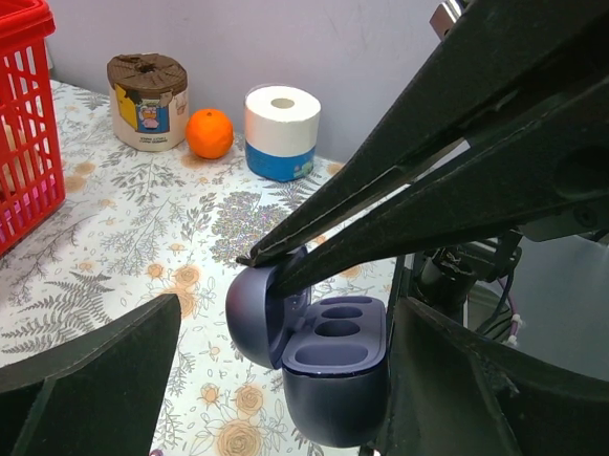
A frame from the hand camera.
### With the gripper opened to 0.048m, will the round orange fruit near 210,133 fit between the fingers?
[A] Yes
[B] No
B

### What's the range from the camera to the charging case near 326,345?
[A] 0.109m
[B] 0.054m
A

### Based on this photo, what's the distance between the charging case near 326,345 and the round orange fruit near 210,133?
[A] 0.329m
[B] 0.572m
B

